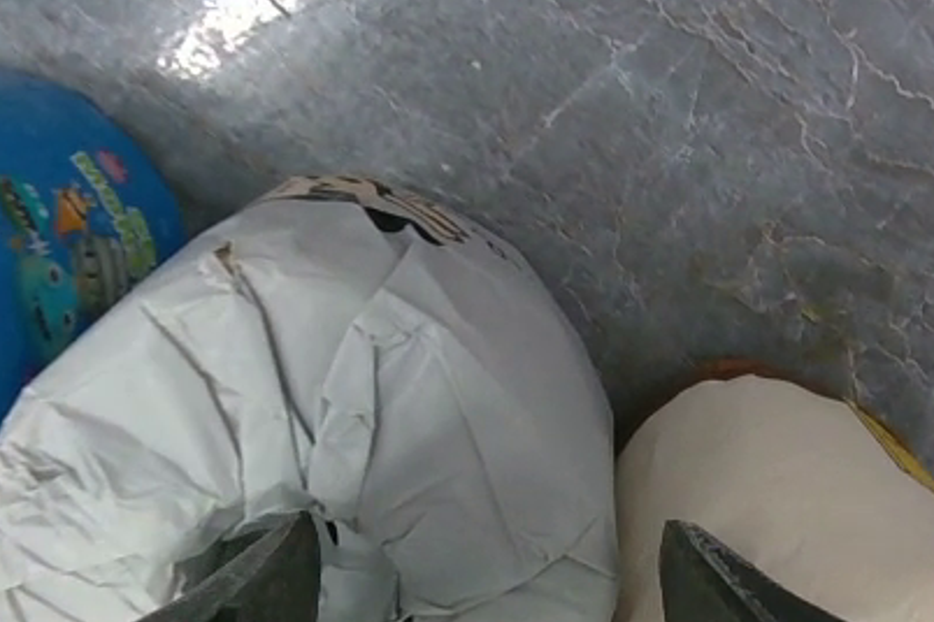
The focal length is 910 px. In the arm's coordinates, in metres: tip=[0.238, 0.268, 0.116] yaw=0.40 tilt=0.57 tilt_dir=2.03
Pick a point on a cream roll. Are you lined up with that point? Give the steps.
Cream roll: pixel (807, 532)
Going straight down, the gripper lands at: (488, 544)
Offset right in the picture ≈ 0.054 m
Offset up in the picture ≈ -0.002 m
Picture right, in the arm's axes = (cos(yaw), sin(yaw)) = (cos(0.40), sin(0.40)) = (0.921, 0.389)
Picture up, in the arm's axes = (-sin(yaw), cos(yaw)) = (-0.389, 0.921)
Move = offset right * picture right + offset up * picture up = 0.054 * (0.921, 0.389) + (-0.002) * (-0.389, 0.921) = (0.051, 0.019) m
New position = tip + move = (0.238, 0.268) + (0.051, 0.019) = (0.289, 0.287) m
Distance to move = sqrt(0.051^2 + 0.019^2) = 0.054 m
Lined up (within 0.02 m)? 0.054 >= 0.02, so no
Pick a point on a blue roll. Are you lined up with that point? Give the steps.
Blue roll: pixel (17, 207)
Going straight down, the gripper lands at: (488, 544)
Offset right in the picture ≈ -0.088 m
Offset up in the picture ≈ 0.052 m
Picture right, in the arm's axes = (cos(yaw), sin(yaw)) = (cos(0.40), sin(0.40)) = (0.921, 0.389)
Picture up, in the arm's axes = (-sin(yaw), cos(yaw)) = (-0.389, 0.921)
Move = offset right * picture right + offset up * picture up = -0.088 * (0.921, 0.389) + 0.052 * (-0.389, 0.921) = (-0.101, 0.014) m
New position = tip + move = (0.238, 0.268) + (-0.101, 0.014) = (0.137, 0.282) m
Distance to move = sqrt((-0.101)^2 + 0.014^2) = 0.102 m
Lined up (within 0.02 m)? 0.102 >= 0.02, so no
